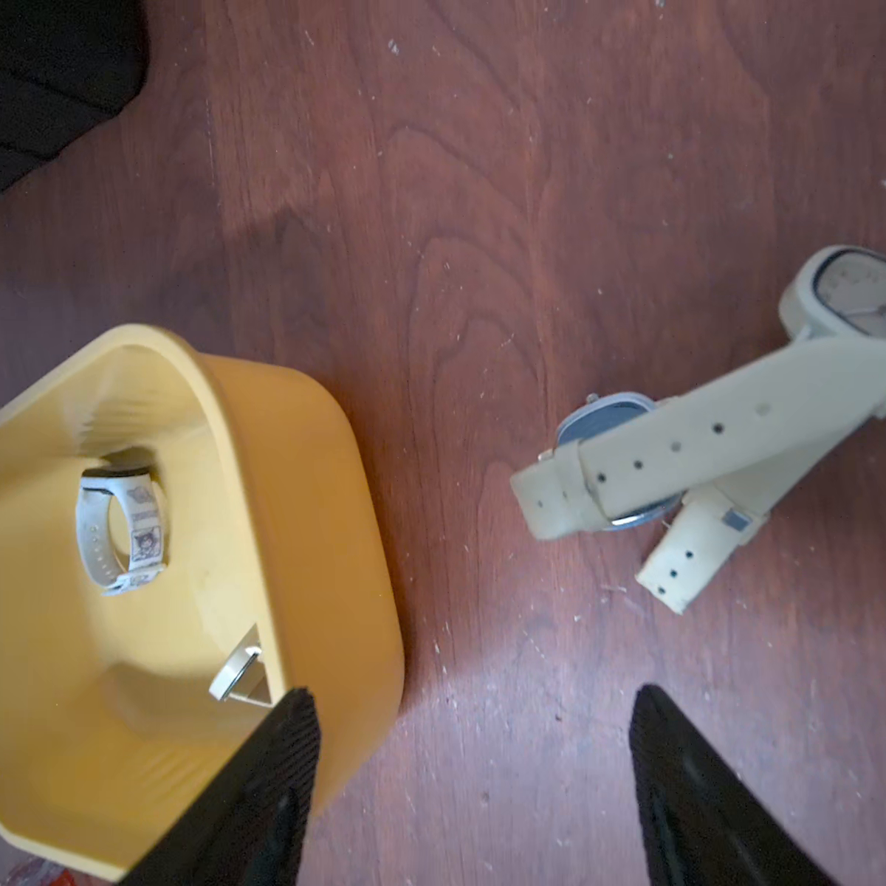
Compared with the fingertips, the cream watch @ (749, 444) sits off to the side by 43 millimeters to the right.
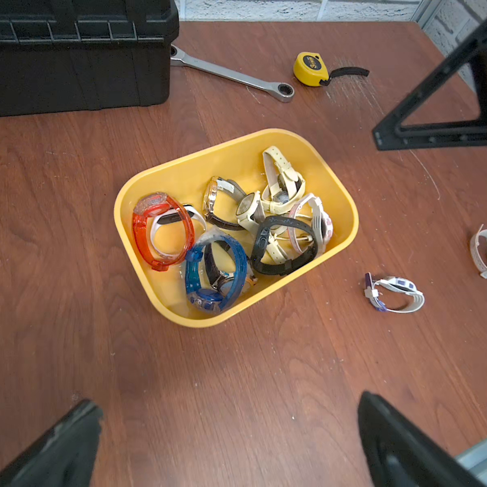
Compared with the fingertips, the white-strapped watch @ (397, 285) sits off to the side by 199 millimeters to the right.
